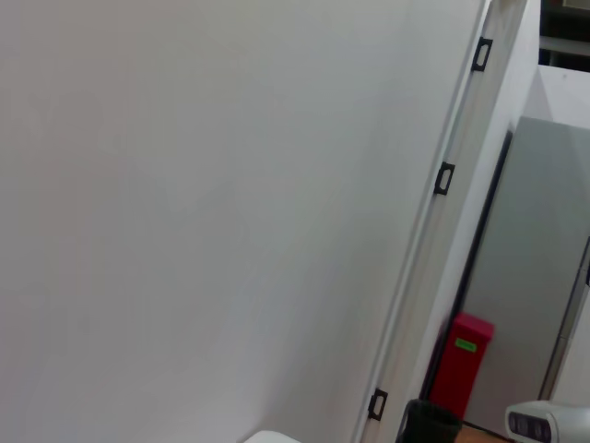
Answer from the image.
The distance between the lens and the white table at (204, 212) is 19.4 in.
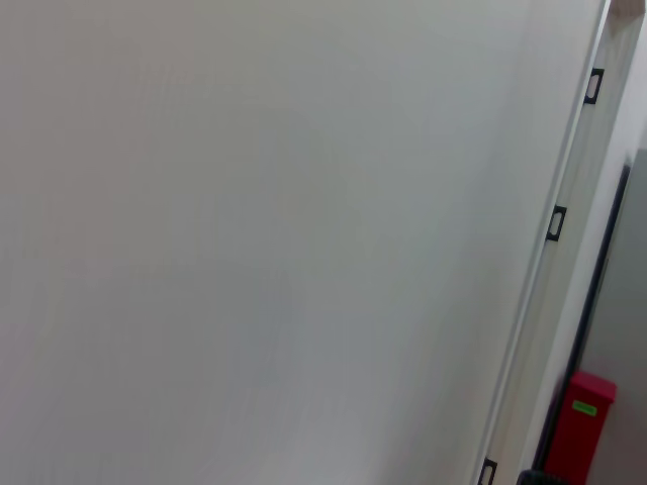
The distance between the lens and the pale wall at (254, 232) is 17.2 in.
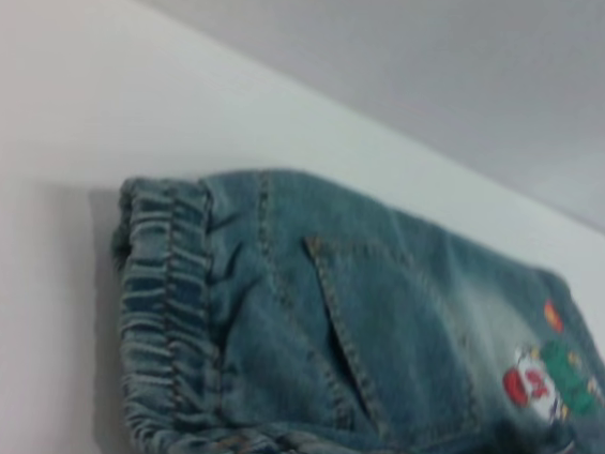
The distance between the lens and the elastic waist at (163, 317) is 10.8 in.
